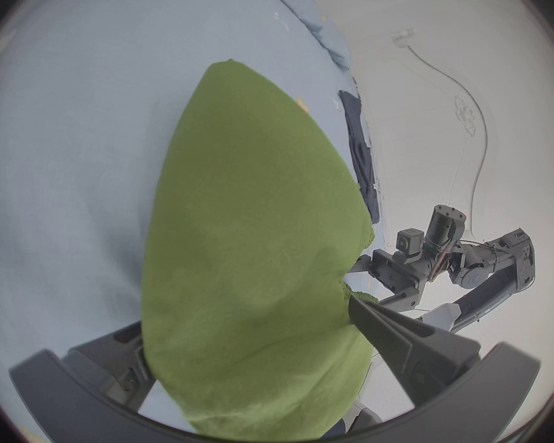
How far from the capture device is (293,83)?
0.191m

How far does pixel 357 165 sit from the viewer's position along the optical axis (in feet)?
1.274

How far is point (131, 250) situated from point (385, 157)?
38.87 inches

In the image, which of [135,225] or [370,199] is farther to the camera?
[370,199]

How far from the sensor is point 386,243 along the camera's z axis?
2.463ft

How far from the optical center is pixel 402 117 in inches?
25.40

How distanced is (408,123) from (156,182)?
1041 mm

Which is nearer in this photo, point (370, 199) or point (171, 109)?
point (171, 109)

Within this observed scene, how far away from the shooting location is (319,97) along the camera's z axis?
0.263 meters

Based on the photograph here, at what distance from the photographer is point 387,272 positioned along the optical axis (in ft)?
0.723

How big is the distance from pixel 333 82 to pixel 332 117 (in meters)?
0.204

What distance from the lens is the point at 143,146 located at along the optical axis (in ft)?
0.214

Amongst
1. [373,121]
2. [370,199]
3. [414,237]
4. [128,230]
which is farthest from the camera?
[373,121]

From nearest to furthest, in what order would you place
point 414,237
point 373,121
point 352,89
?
point 414,237 → point 352,89 → point 373,121

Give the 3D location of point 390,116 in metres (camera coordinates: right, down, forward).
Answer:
(0.613, -0.561, 0.685)

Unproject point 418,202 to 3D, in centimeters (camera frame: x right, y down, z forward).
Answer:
(68.0, -9.0, 64.5)

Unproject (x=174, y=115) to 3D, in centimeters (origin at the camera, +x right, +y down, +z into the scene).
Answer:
(-6.0, -6.2, 7.7)

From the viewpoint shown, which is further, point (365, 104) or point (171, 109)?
point (365, 104)

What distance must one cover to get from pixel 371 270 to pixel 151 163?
316 millimetres

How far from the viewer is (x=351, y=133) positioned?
0.397 metres

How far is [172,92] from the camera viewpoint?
74 millimetres

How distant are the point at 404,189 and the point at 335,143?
25.60 inches

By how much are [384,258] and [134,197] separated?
297 mm
